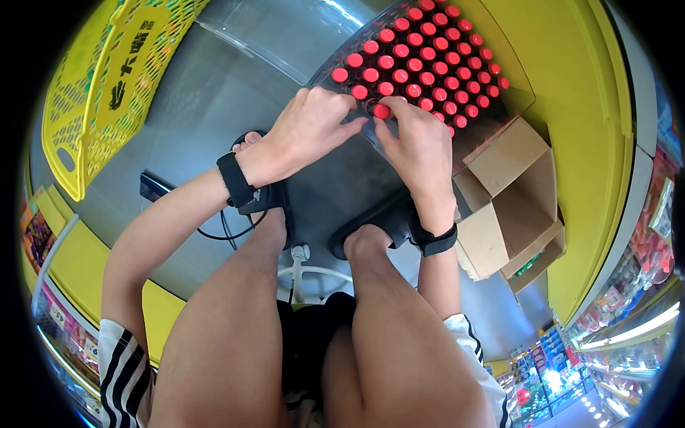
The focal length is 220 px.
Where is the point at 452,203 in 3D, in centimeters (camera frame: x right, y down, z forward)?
(12.9, -2.5, 27.1)

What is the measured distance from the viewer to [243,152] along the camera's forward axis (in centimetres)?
21.7

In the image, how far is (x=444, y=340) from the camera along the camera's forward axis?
0.172 m

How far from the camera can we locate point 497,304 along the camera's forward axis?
191.7cm

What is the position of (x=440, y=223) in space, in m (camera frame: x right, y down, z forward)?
(0.110, 0.001, 0.268)

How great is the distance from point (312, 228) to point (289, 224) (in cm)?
7.5

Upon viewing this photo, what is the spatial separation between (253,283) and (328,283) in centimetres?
56.8

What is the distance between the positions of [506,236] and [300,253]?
0.498 meters

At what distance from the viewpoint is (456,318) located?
30.4cm

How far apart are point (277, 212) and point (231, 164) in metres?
0.195

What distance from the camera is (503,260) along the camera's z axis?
39.3 cm

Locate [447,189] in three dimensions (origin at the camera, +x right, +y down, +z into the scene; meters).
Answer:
(0.118, -0.042, 0.259)

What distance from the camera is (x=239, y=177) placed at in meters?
0.207

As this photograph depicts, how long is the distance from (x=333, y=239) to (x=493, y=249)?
1.221 feet

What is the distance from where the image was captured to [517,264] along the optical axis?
0.434 metres

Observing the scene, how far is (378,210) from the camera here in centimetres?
49.3

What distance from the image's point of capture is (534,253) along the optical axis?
16.33 inches
